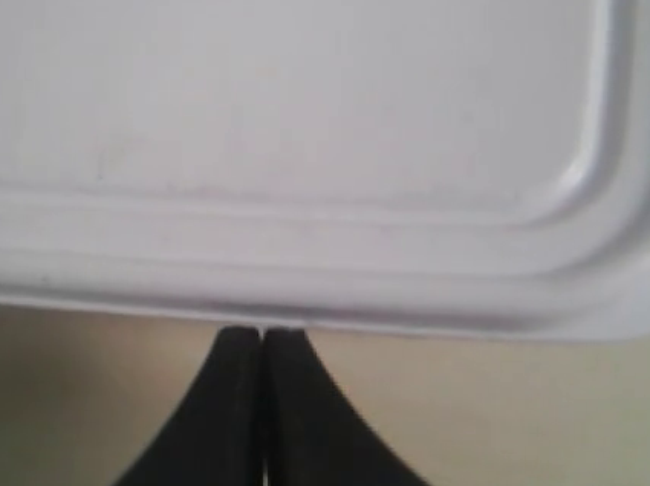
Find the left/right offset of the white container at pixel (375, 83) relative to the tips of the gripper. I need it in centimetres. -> right by 2.5 centimetres
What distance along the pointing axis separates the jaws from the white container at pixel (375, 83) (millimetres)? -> 54 millimetres
